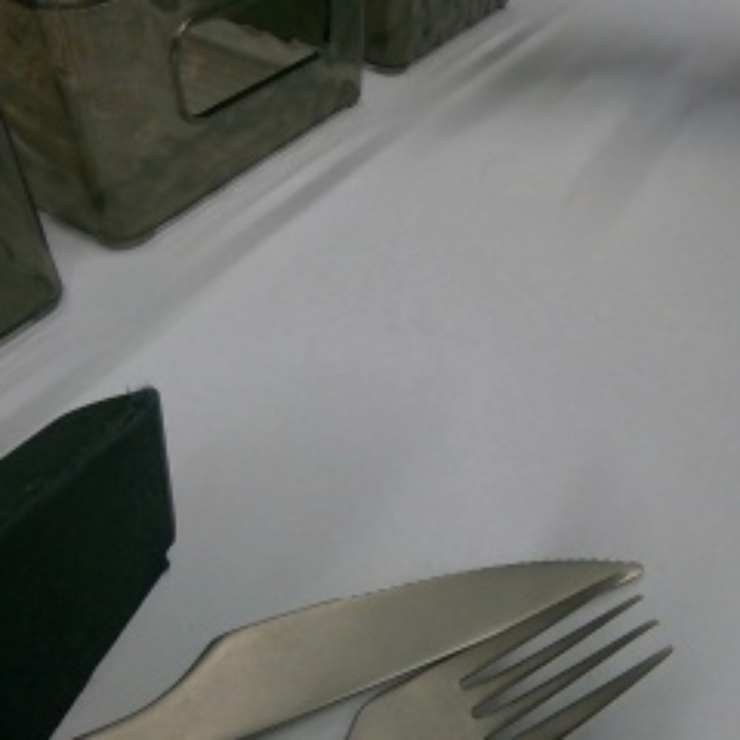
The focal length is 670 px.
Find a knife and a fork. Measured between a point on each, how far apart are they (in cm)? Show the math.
Knife: pixel (291, 664), depth ≈ 13.8 cm
Fork: pixel (451, 704), depth ≈ 13.5 cm
Offset in the image plane ≈ 3.4 cm
Depth offset = 13.8 − 13.5 = 0.3 cm
Distance = √(offset in the image plane² + depth offset²) = √(3.4² + 0.3²) = 3.4 cm
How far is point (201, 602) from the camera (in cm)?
14.5
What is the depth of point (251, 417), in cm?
18.1
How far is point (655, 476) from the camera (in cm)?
18.2
